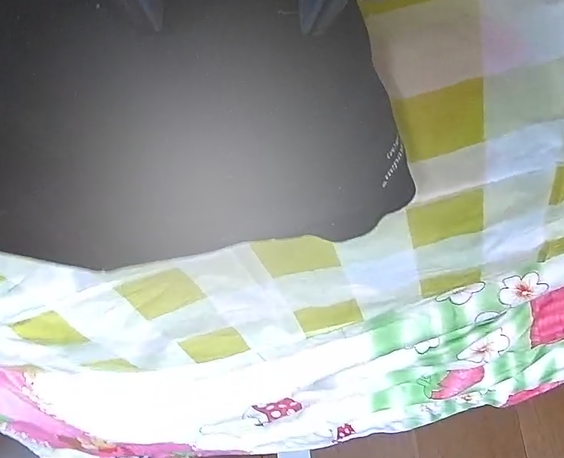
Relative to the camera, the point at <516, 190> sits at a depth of 36.1 centimetres.
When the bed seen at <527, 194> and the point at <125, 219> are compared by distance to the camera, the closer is the point at <125, 219>.
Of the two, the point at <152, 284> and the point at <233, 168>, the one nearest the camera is the point at <233, 168>.
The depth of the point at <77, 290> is 38.9 centimetres.
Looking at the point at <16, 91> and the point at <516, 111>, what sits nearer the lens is the point at <16, 91>.
